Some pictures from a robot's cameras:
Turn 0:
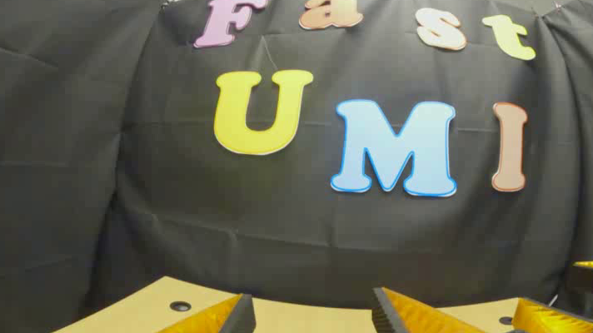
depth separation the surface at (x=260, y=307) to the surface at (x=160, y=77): 12.2 inches.
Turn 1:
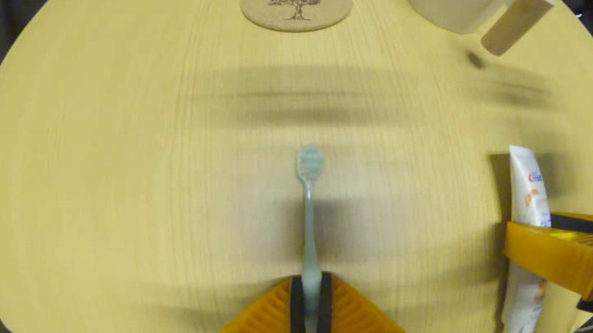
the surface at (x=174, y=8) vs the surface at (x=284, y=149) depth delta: 1.3 inches.
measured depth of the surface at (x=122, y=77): 6.9 inches.
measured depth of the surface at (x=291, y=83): 6.7 inches.
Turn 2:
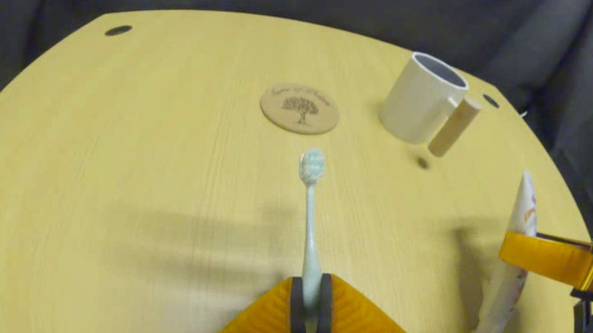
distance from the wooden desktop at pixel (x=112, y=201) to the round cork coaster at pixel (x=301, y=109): 8.7 inches.
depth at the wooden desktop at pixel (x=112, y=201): 6.8 inches.
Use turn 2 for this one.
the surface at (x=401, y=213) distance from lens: 9.1 inches.
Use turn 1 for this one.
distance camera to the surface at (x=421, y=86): 6.8 inches.
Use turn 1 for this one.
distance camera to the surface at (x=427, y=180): 6.1 inches.
